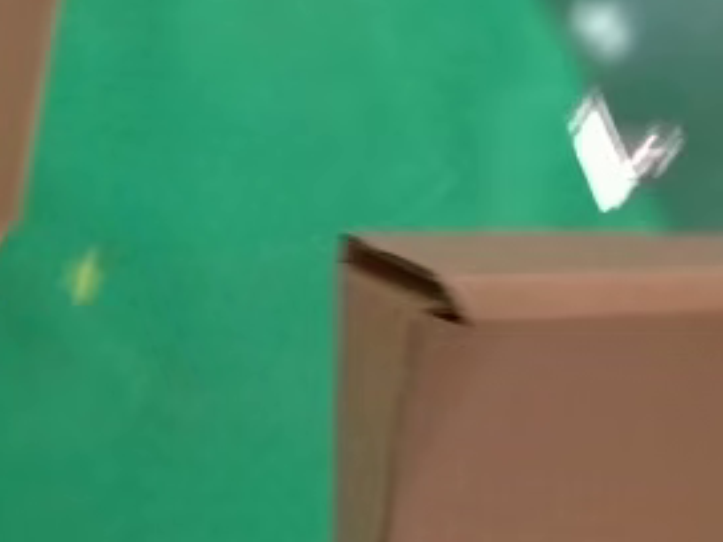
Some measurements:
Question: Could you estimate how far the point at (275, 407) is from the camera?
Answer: 0.438 metres

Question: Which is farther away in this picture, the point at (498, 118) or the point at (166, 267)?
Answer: the point at (498, 118)

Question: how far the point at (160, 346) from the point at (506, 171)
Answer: 0.227 metres

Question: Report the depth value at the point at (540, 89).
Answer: 0.616 metres

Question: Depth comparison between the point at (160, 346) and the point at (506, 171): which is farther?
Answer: the point at (506, 171)

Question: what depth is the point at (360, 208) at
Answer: 0.511 metres

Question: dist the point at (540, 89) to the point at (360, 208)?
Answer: 0.165 metres

